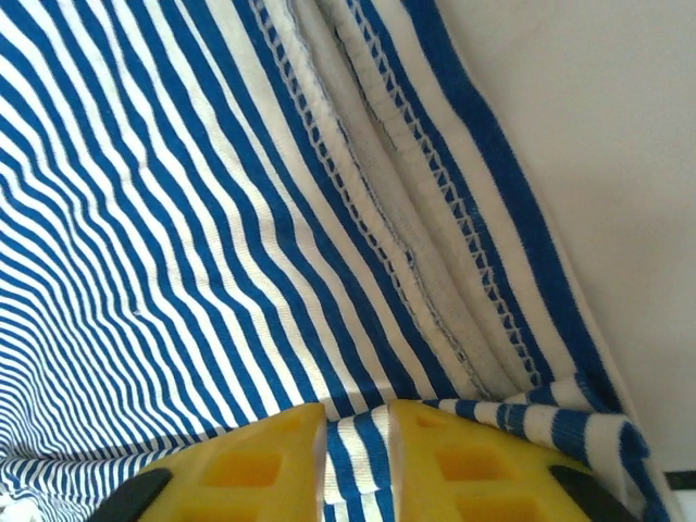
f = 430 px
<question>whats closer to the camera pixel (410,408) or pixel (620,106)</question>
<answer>Pixel (620,106).</answer>
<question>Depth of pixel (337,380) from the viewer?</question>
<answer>10.8 centimetres.</answer>
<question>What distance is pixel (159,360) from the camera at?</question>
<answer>14.4 centimetres.</answer>
